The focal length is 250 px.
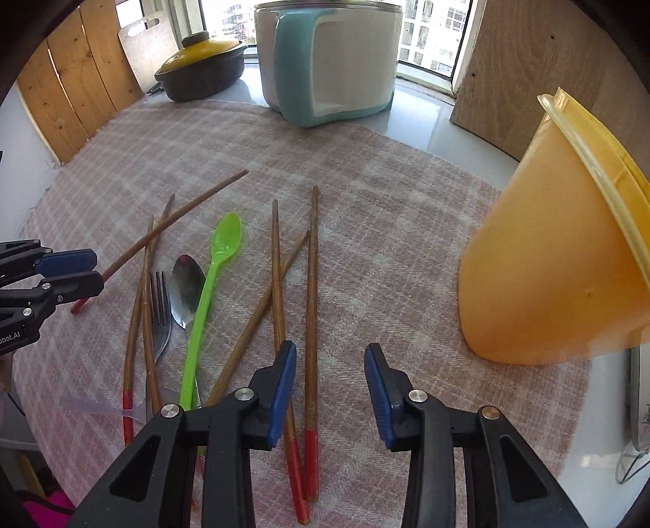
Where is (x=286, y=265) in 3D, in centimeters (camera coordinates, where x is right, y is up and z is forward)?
(-2.8, 1.1, 16.7)

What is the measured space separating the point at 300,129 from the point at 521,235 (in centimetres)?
23.7

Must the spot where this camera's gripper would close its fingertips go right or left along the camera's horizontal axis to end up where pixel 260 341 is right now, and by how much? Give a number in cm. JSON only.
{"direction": "left", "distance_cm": 4.2}

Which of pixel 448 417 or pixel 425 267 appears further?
pixel 425 267

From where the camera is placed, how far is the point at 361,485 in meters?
0.11

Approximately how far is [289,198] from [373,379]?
15.2 cm

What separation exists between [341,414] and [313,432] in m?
0.02

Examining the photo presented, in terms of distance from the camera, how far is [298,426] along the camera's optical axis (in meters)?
0.13

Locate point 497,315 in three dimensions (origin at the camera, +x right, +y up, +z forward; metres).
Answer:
(0.089, -0.017, 0.109)

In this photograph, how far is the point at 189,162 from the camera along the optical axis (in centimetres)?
21.7

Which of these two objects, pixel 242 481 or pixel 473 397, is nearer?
pixel 242 481

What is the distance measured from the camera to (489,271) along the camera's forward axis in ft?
0.38

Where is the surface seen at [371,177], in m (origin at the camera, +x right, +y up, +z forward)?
(0.039, 0.092, 0.202)

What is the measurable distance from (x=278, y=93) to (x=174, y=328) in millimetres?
211

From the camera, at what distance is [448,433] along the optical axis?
58 mm

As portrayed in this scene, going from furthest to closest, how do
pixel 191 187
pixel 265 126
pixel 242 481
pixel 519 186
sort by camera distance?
pixel 265 126 > pixel 191 187 > pixel 519 186 > pixel 242 481

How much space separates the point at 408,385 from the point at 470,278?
0.09m

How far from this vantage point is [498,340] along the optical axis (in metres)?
0.11

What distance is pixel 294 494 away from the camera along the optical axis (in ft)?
0.34

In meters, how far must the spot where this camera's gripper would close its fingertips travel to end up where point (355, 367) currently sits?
0.03

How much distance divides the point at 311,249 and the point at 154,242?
13.9 cm

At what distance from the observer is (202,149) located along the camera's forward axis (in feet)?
0.74

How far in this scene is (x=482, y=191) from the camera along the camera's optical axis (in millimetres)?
203

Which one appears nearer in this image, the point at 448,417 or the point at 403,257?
the point at 448,417

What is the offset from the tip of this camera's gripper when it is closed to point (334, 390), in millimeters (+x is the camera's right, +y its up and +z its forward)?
(3, -27, 7)

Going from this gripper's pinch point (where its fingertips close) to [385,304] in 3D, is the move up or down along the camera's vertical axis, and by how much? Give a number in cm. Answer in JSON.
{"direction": "up", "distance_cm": 2.2}

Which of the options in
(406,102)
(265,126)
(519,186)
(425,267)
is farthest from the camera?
(406,102)
